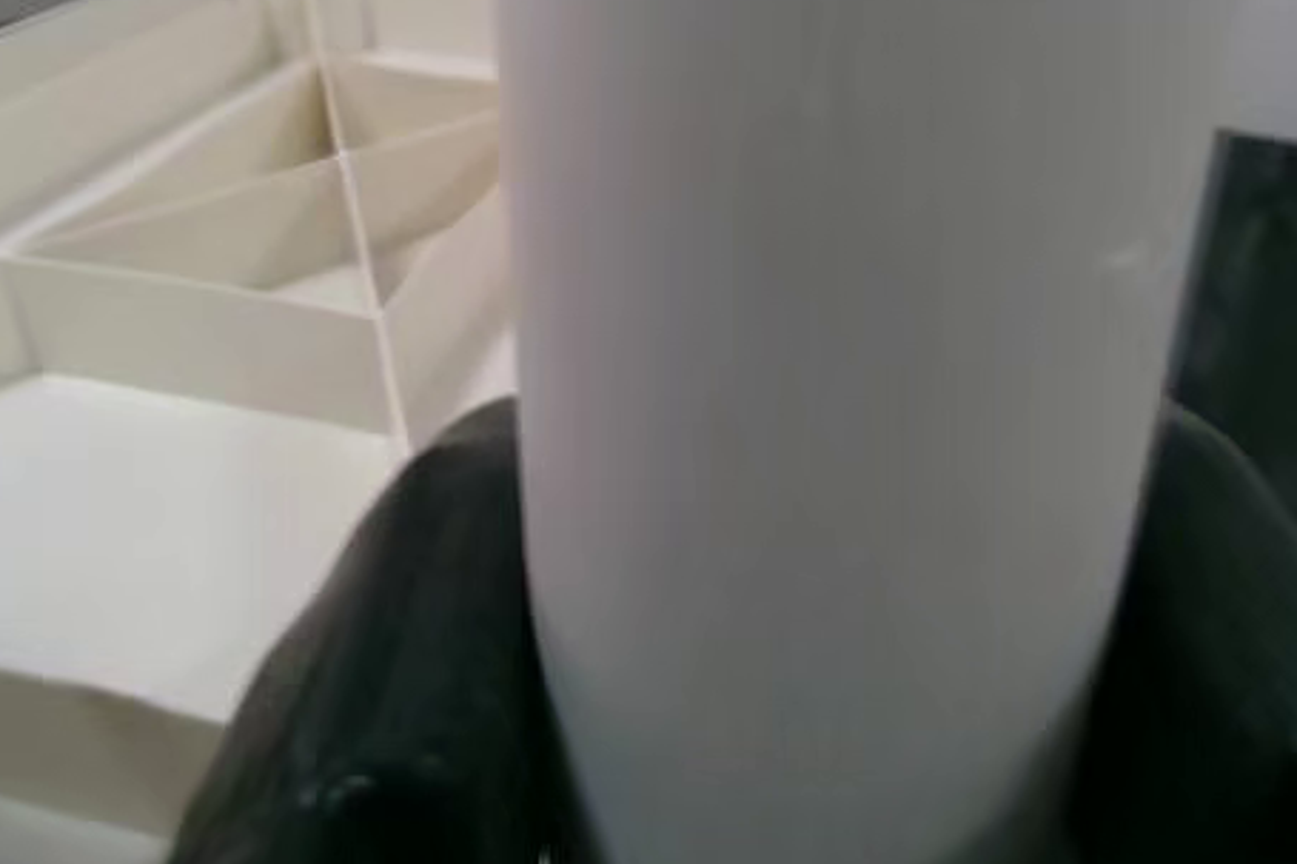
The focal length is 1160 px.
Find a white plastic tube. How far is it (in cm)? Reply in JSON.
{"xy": [930, 283], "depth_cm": 5.2}
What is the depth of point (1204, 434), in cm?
7.0
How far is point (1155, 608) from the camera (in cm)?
6.1
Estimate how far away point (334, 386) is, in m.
0.26
